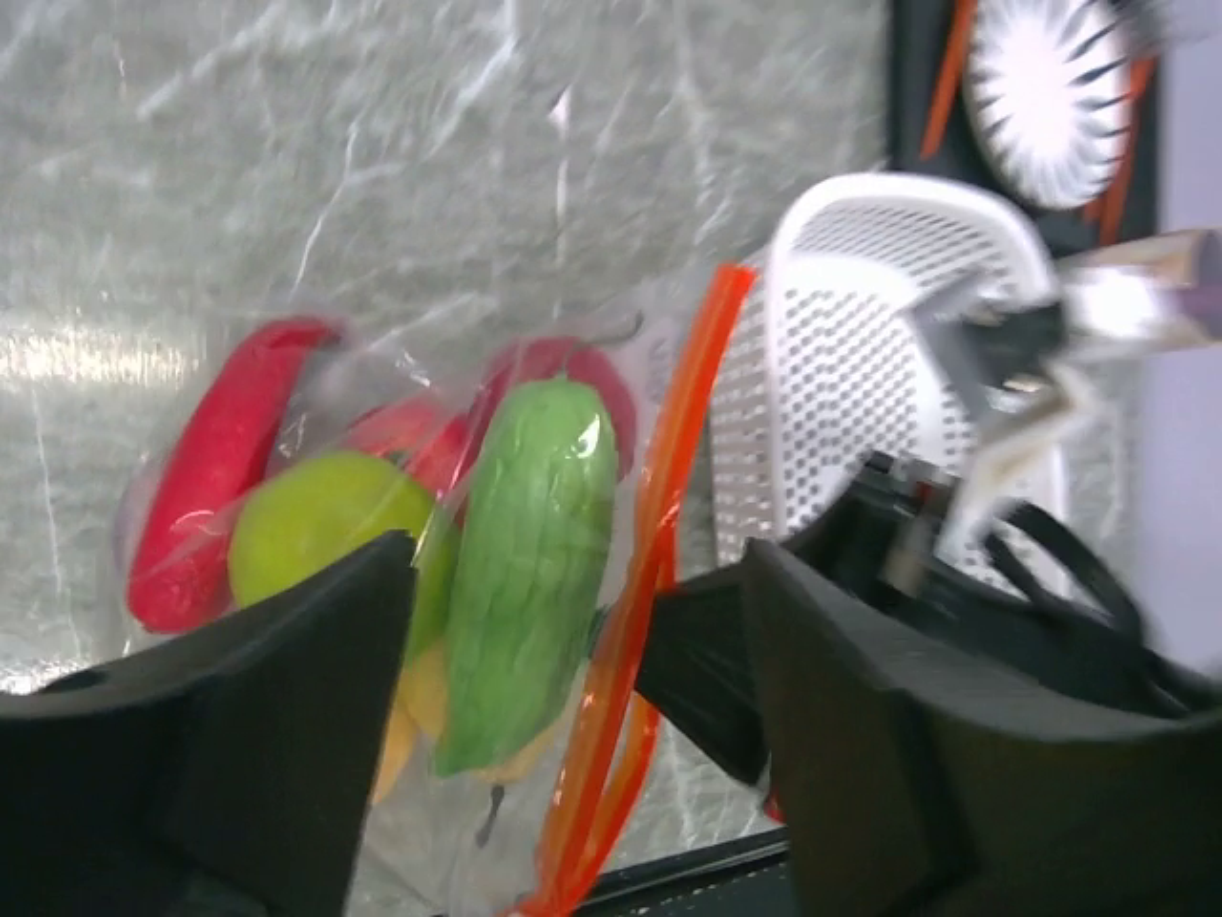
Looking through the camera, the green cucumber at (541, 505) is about 23.5 centimeters away.
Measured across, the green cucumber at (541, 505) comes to 4.6 centimeters.
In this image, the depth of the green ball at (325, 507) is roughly 25.0 centimeters.
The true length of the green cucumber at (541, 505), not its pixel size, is 13.0 centimeters.
